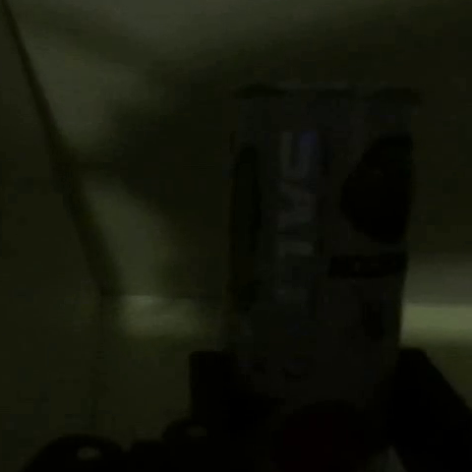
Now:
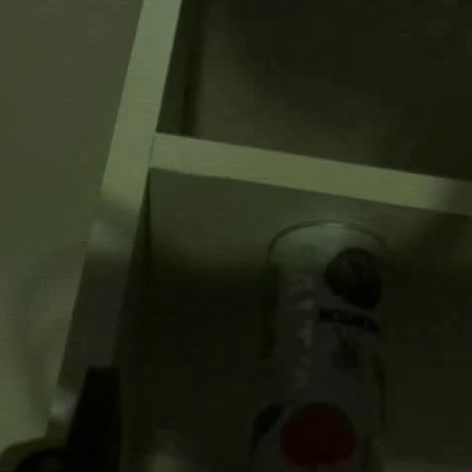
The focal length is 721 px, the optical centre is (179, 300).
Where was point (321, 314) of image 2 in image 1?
moved
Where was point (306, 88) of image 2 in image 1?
out of view
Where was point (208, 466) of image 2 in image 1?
[180, 298]
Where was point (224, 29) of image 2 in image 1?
out of view
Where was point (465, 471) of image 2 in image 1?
[432, 270]
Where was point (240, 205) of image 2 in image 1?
out of view
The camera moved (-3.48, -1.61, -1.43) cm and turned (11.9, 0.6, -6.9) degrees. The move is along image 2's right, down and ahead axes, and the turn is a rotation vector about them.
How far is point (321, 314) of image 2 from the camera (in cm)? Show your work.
Match in image 1: it moved, so can't triangulate
Estimated depth: about 23.0 cm
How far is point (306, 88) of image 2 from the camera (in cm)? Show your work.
Match in image 1: out of view, so can't triangulate
Estimated depth: about 44.5 cm
